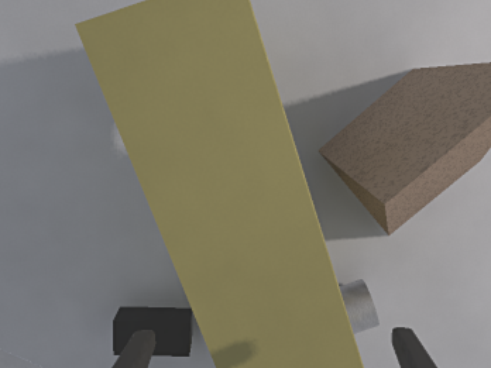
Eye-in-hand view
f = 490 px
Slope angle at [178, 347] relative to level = 0°
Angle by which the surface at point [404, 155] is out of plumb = 0°
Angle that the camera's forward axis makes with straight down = 12°
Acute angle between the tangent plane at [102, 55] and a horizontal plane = 0°
